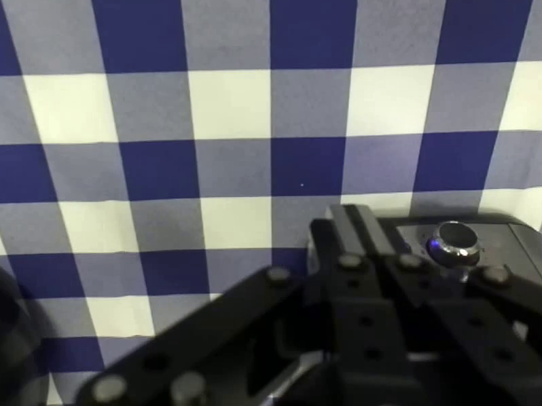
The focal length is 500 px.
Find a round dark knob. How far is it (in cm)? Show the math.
Pixel: (453, 244)
Opposite edges: (427, 243), (478, 243)
Span in pixels = 478 - 427 = 51 px
Actual span ≈ 2.5 cm
Depth = focal length × actual span / span in pixels = 500 × 2.5 / 51 = 24.5 cm
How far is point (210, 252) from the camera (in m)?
0.337
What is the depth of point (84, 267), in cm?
34.2
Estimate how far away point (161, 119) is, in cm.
28.5
